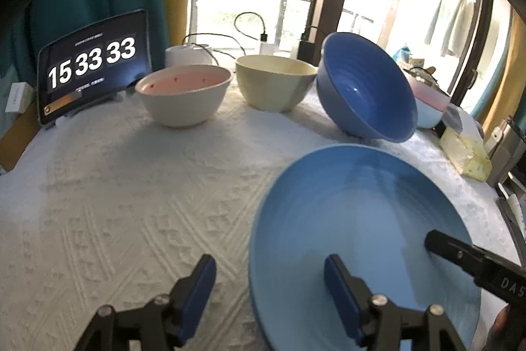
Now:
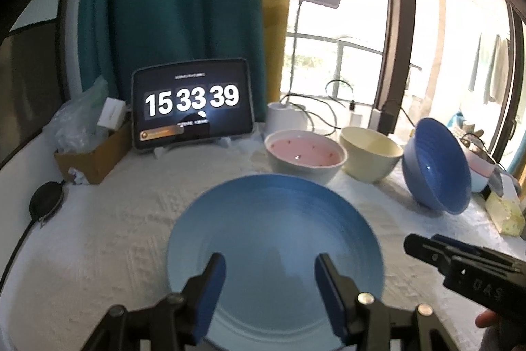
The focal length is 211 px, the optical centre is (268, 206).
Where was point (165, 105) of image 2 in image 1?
[64, 74]
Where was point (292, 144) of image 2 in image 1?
[179, 81]
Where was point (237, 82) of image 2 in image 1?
[134, 33]
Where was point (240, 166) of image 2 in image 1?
[127, 116]
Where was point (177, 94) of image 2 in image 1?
[76, 60]
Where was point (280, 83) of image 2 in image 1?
[184, 26]
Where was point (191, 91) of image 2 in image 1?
[89, 54]
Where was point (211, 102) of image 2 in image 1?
[107, 59]
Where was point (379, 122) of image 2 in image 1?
[298, 51]
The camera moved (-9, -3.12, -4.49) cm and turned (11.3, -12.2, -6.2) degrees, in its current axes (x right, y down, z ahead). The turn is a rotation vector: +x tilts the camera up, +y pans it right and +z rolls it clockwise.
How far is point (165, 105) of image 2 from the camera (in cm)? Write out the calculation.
Same point in image 1: (64, 74)
Lens distortion: too large to triangulate
Estimated depth ≈ 33.2 cm
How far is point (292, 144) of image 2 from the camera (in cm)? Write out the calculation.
Same point in image 1: (179, 81)
Lens distortion: too large to triangulate
Estimated depth ≈ 33.1 cm
